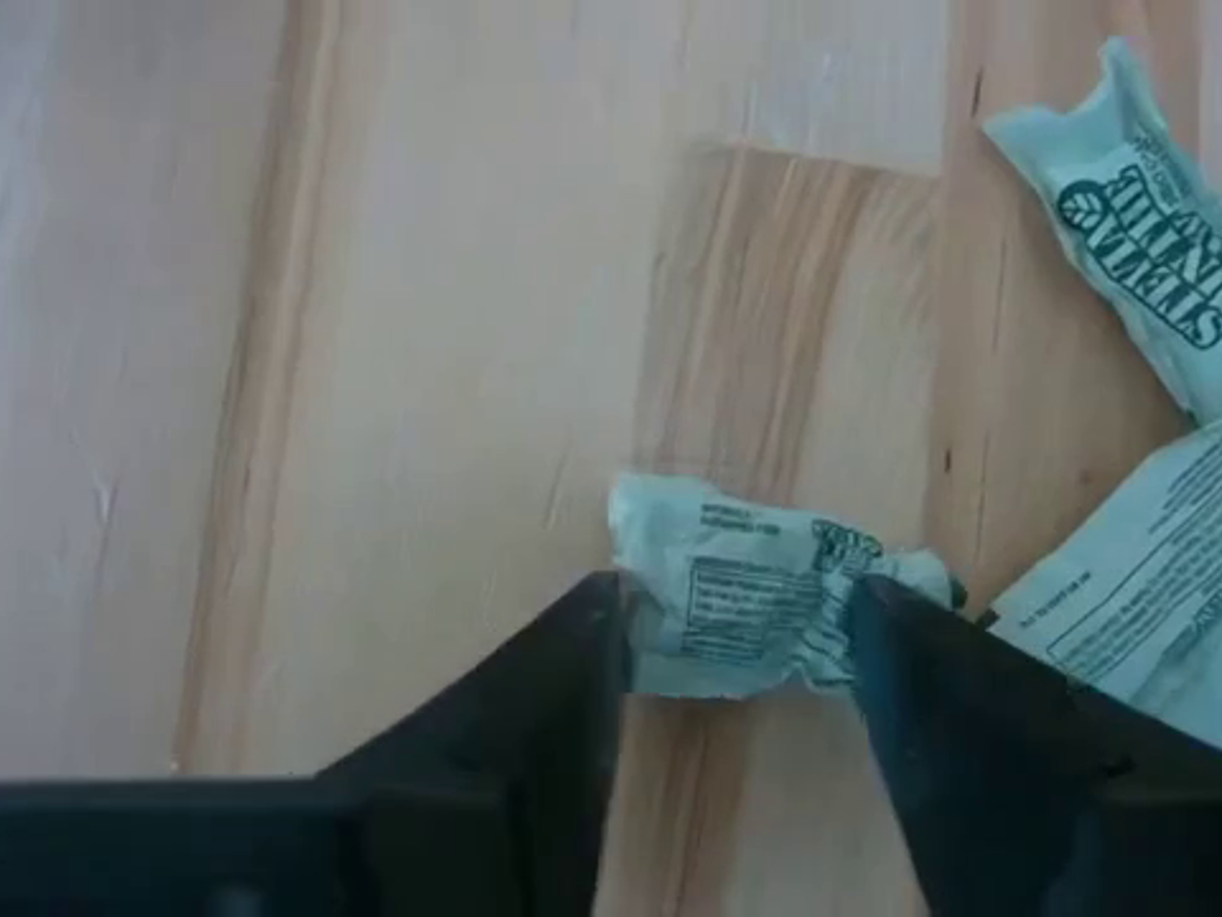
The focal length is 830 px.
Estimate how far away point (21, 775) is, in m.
0.104
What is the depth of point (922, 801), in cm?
8.4
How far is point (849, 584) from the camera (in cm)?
10.6
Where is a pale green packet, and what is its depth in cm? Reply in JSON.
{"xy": [1172, 255], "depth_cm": 12.2}
